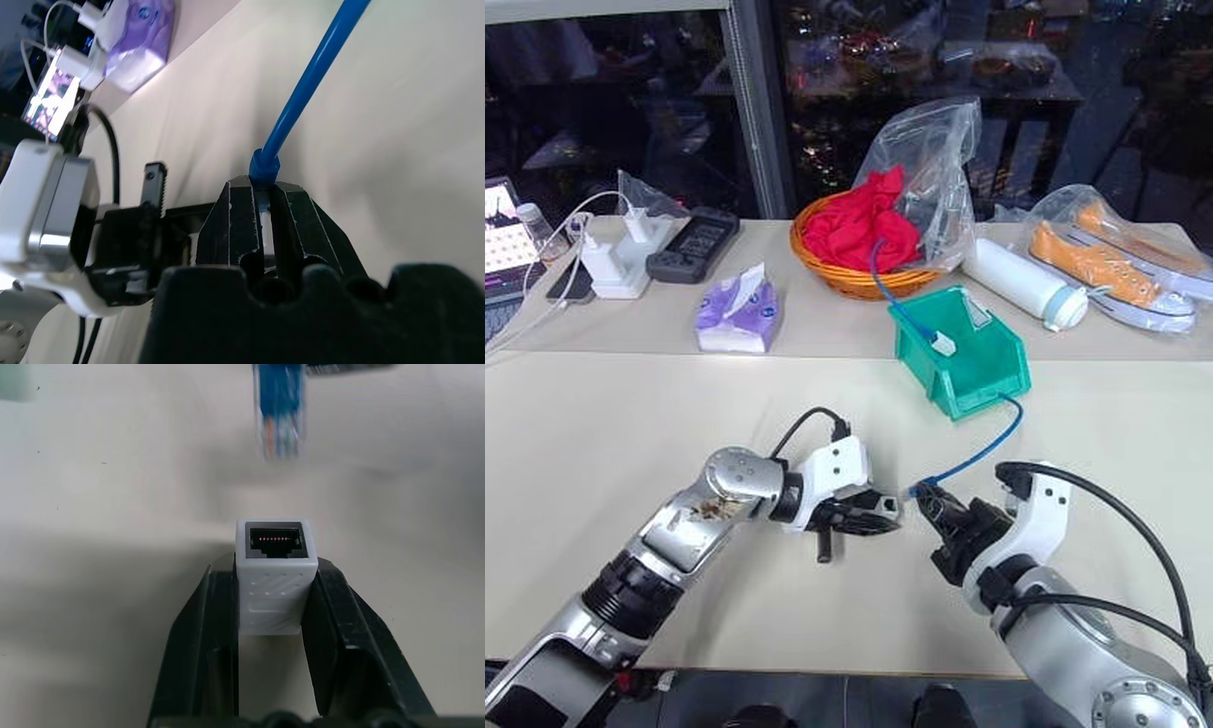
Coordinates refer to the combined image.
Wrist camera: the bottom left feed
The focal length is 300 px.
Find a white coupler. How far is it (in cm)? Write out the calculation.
Position in the image: (274, 574)
Edge pixels: (237, 577), (313, 577)
Size in pixels = 313 - 237 = 76 px
Physical size ~ 2.0 cm
Depth = focal length * physical size / size in pixels = 300 * 2.0 / 76 = 7.9 cm
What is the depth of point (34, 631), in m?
0.094
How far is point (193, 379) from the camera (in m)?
0.159
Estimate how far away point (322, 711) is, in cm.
7.1
